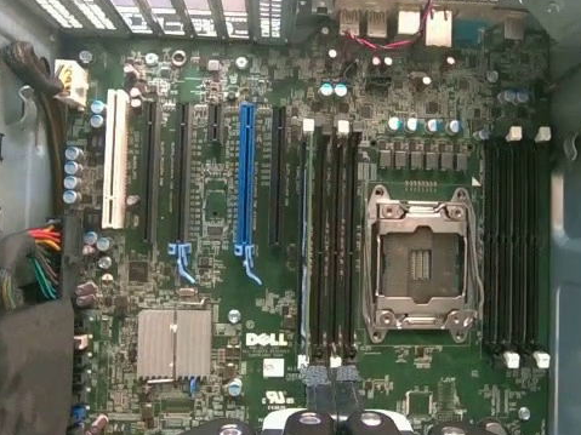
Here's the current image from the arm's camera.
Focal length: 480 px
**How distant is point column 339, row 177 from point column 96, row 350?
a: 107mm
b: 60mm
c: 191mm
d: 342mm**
c

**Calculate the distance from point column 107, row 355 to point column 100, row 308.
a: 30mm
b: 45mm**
a

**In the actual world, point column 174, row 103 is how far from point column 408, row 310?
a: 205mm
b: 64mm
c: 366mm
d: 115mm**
a

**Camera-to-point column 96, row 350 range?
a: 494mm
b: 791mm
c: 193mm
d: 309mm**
d

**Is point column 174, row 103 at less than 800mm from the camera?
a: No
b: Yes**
b

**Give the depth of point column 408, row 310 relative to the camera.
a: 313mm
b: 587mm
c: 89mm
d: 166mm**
a

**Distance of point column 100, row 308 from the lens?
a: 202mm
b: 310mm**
b

